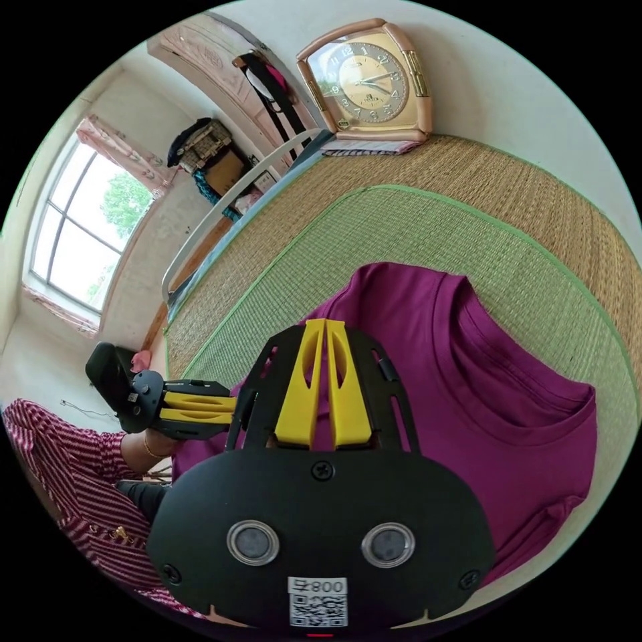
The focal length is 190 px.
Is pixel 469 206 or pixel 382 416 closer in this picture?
pixel 382 416

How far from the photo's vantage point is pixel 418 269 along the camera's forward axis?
0.655 ft

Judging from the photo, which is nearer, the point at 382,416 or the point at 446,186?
the point at 382,416

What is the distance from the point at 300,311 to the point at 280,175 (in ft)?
5.751

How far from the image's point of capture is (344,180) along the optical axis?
357 mm

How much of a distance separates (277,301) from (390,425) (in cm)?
28.5

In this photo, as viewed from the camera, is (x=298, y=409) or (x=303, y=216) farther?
(x=303, y=216)

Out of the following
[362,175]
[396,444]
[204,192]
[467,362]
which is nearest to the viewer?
[396,444]

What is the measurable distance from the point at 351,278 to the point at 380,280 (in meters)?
0.037

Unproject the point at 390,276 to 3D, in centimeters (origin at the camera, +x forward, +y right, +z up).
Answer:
(21.8, 8.3, 6.2)

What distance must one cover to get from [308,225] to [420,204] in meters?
0.216

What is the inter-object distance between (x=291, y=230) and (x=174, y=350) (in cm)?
48.9

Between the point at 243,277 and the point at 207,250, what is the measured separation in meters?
2.443

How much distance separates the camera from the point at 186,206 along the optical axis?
1.683 metres

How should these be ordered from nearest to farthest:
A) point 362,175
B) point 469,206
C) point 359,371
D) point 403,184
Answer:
point 359,371 < point 469,206 < point 403,184 < point 362,175

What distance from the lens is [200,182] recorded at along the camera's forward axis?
49.35 inches

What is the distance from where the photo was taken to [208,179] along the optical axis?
124.0 cm

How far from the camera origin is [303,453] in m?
0.048

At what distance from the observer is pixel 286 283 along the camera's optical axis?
0.320 m

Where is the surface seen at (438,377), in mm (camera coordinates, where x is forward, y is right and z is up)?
(158, 112, -50)

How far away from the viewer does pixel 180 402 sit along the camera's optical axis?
14.7 cm

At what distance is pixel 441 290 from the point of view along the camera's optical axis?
0.171m

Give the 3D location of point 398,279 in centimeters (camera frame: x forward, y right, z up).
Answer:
(21.1, 9.2, 5.7)
